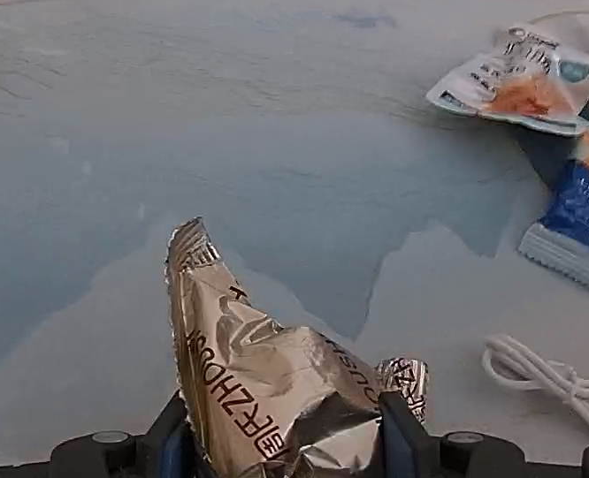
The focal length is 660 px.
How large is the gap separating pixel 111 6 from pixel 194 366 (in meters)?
0.268

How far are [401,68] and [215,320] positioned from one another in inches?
8.83

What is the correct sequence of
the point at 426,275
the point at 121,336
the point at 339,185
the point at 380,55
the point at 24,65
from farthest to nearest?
the point at 380,55, the point at 24,65, the point at 339,185, the point at 426,275, the point at 121,336

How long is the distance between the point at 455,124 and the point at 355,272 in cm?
10.3

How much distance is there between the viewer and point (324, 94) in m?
0.303

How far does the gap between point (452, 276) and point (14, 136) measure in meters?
0.193

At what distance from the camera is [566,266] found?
9.78 inches

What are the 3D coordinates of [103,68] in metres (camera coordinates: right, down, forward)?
(-0.092, -0.083, 0.302)

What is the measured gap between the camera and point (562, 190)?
260 millimetres

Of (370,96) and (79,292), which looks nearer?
(79,292)

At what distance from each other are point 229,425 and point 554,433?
0.444 ft

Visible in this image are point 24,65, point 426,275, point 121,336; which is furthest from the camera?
point 24,65

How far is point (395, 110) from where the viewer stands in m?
0.301

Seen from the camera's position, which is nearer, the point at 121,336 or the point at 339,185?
the point at 121,336

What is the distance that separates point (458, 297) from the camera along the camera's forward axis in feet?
0.782

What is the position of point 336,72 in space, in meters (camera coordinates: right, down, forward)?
(0.021, -0.082, 0.316)

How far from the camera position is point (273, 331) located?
5.41 inches

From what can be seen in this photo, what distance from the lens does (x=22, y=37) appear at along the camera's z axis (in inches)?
12.39

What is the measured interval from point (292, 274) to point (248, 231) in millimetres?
25

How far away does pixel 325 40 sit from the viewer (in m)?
0.332

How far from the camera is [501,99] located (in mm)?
299

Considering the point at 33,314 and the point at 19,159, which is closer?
the point at 33,314

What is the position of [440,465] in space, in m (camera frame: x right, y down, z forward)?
(0.024, 0.036, 0.100)
